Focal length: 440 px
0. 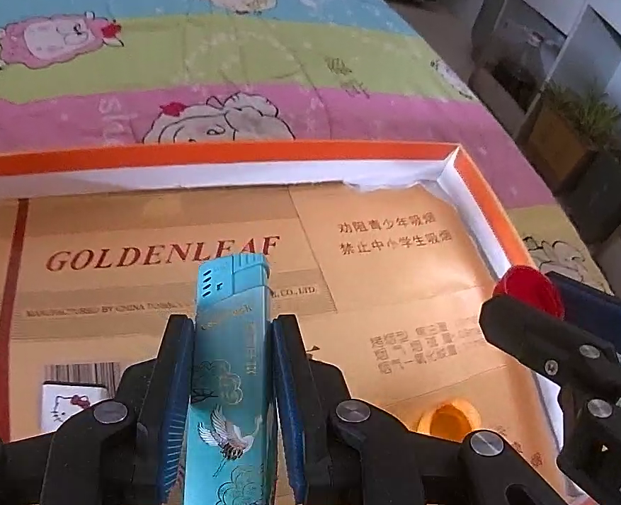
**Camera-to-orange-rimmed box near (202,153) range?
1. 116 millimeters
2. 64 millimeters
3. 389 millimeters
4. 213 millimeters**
4

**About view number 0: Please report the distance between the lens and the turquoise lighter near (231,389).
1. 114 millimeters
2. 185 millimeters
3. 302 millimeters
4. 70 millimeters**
1

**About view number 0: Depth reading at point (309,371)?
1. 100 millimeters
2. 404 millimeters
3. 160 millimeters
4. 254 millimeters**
1

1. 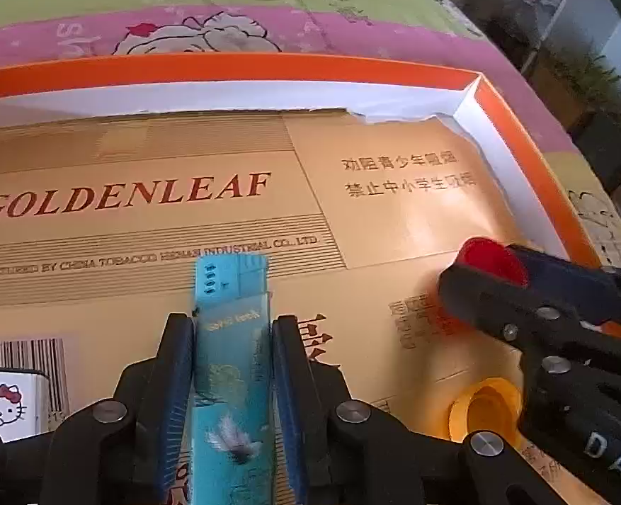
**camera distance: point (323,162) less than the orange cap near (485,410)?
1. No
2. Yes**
1

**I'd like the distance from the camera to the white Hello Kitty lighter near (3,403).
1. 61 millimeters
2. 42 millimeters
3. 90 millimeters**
3

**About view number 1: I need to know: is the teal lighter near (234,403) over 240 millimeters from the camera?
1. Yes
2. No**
2

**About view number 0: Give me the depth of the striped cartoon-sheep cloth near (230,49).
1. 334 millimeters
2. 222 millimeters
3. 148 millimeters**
1

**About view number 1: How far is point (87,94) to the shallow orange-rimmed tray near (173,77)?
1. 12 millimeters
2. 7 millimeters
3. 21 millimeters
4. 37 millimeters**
4

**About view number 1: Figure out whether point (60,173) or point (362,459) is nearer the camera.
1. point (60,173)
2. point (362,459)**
2

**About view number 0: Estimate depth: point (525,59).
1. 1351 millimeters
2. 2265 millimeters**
1

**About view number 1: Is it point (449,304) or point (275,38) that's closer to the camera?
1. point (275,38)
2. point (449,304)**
2

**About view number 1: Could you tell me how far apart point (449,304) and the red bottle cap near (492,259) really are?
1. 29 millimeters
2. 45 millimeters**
1

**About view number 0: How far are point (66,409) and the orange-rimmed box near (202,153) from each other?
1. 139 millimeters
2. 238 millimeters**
1

